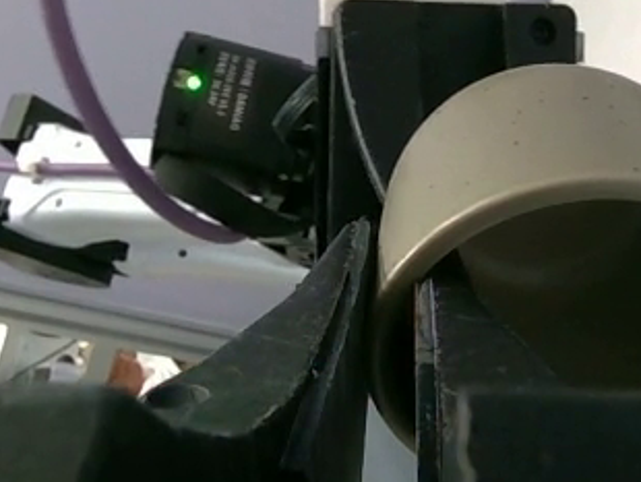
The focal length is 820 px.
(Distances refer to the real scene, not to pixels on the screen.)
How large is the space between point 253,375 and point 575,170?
5.6 centimetres

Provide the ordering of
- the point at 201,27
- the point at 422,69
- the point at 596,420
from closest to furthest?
the point at 596,420 < the point at 422,69 < the point at 201,27

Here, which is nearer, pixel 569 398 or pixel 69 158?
pixel 569 398

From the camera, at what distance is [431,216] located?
11.8 cm

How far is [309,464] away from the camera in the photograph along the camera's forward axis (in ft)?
0.204

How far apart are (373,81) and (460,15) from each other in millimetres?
35

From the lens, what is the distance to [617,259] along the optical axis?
163mm

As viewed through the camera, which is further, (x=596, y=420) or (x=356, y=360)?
(x=356, y=360)

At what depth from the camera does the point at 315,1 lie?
0.772 meters

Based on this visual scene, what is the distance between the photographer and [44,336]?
97.4 cm

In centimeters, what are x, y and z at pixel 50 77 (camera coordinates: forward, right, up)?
(79.8, -25.5, 15.7)

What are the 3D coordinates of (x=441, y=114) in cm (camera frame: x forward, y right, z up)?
(14.2, 2.1, 2.2)

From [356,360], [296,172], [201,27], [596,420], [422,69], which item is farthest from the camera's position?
[201,27]

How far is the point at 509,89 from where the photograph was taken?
0.443ft

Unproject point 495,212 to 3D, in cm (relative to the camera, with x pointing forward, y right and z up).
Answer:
(11.2, 2.4, 0.4)

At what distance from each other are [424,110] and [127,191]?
0.876 feet

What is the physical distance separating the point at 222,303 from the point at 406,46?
75.5 centimetres

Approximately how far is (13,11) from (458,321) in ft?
2.469

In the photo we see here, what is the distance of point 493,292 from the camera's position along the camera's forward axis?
0.168 meters

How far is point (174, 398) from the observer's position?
7.6 cm

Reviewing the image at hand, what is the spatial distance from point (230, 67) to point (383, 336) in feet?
0.760

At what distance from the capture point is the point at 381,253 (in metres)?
0.127

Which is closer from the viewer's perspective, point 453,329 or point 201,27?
point 453,329
